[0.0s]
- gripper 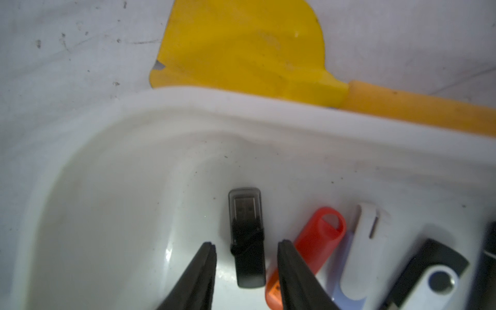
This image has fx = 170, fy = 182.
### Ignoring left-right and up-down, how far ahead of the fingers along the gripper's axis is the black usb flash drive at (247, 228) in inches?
Roughly 0.3 inches

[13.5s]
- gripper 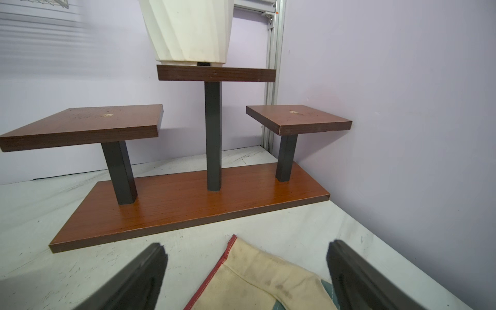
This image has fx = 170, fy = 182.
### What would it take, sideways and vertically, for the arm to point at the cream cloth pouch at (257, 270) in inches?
Right by 0.6 inches; down by 5.5 inches

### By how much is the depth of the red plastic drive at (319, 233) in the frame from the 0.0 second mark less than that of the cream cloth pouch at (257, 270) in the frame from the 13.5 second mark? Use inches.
5.1 inches

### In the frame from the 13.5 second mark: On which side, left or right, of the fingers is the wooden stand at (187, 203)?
Left

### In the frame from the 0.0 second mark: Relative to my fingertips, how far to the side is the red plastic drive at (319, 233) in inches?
Right by 1.6 inches

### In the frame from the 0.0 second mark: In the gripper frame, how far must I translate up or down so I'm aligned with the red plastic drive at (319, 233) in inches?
Up by 0.4 inches

